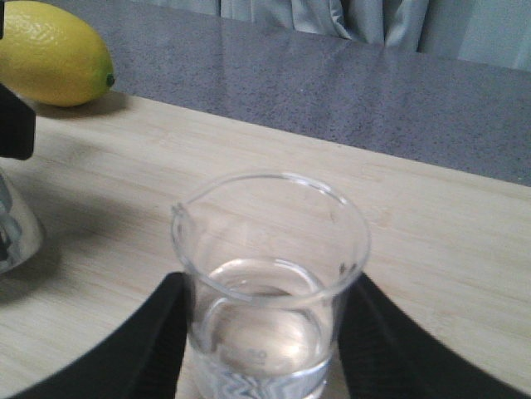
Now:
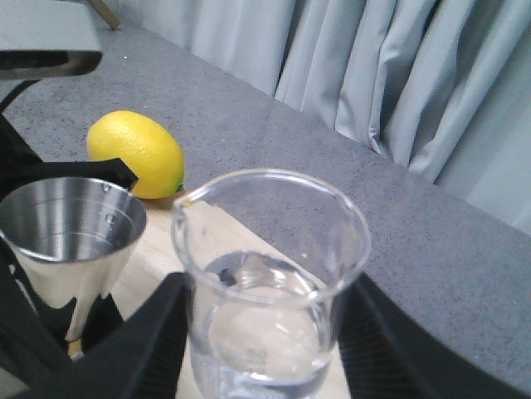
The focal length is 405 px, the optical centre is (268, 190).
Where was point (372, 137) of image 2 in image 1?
[337, 21]
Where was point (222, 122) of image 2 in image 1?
[165, 43]
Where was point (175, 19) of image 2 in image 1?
out of view
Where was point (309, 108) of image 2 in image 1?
[261, 12]
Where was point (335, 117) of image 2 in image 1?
[292, 14]
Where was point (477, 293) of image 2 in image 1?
[498, 127]
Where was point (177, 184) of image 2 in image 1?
[104, 73]
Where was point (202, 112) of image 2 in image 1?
[140, 40]
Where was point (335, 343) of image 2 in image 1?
moved
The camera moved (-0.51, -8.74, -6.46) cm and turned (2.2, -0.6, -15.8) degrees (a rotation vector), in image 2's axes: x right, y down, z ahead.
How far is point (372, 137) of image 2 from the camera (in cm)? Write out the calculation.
Match in image 1: (337, 21)
Lens distortion: small
Without the rotation = (337, 21) rotated by (-2.2, 0.6, 15.8) degrees = (381, 64)
Parallax in y = 64 - 137 = -73 px
Pixels from centre = 64 - 190 = -126 px
Depth = (focal length · move down - pixels from centre · move ahead) / parallax = (405 · (-8.74) - (-126) · (-6.46)) / (-73) = (-3539.7 - 813.96) / (-73) = -4353.66 / (-73) = 59.6 cm
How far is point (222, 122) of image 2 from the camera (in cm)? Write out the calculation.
Match in image 1: (165, 43)
Lens distortion: small
Without the rotation = (165, 43) rotated by (-2.2, 0.6, 15.8) degrees = (212, 39)
Parallax in y = 39 - 122 = -83 px
Pixels from centre = 39 - 190 = -151 px
Depth = (focal length · move down - pixels from centre · move ahead) / parallax = (405 · (-8.74) - (-151) · (-6.46)) / (-83) = (-3539.7 - 975.46) / (-83) = -4515.16 / (-83) = 54.4 cm
